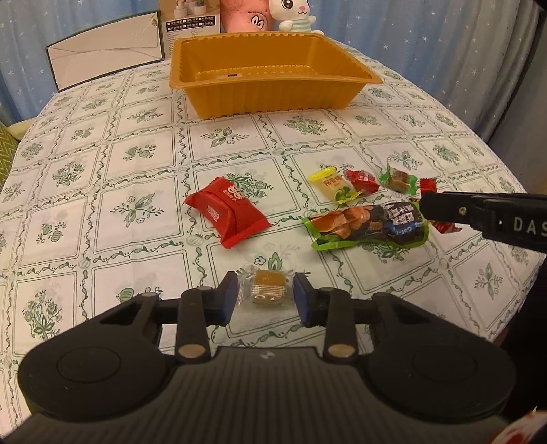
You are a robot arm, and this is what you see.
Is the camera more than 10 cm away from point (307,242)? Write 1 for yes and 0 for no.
1
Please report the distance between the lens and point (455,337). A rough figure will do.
roughly 5 cm
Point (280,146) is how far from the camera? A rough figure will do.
roughly 27 cm
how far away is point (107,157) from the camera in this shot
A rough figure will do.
roughly 25 cm
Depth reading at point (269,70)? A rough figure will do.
roughly 39 cm
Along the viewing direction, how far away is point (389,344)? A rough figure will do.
roughly 6 cm
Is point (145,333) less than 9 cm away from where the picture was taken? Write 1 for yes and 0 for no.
1
